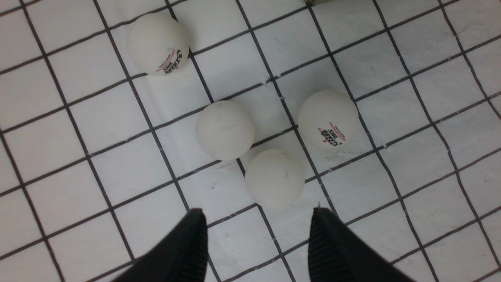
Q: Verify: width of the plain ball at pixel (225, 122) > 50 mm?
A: no
